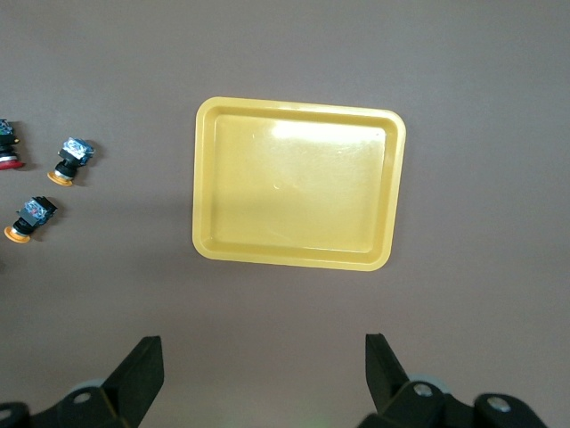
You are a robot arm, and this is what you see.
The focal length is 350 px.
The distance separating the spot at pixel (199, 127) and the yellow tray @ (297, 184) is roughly 7.3 in.
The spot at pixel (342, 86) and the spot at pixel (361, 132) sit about 3.1 in from each other.
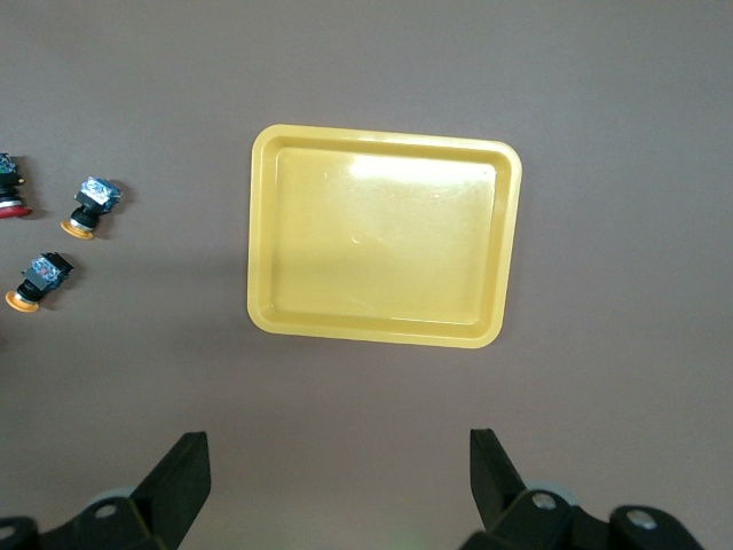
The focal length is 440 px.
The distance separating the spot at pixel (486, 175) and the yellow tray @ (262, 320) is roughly 13.6 in.
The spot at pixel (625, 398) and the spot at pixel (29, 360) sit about 33.4 in from each other.
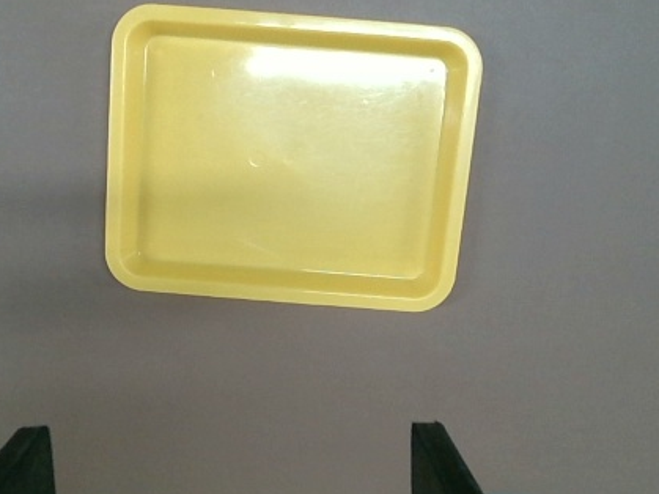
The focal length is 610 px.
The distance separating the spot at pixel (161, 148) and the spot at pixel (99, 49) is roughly 4.3 in.
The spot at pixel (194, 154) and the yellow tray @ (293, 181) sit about 3.9 in from each other.
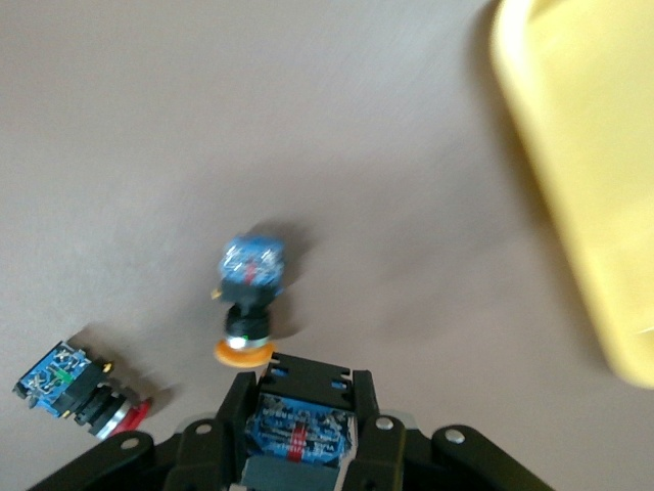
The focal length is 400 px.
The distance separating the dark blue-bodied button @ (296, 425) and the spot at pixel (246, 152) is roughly 6.5 in.
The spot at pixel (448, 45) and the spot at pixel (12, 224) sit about 11.7 in from each other.
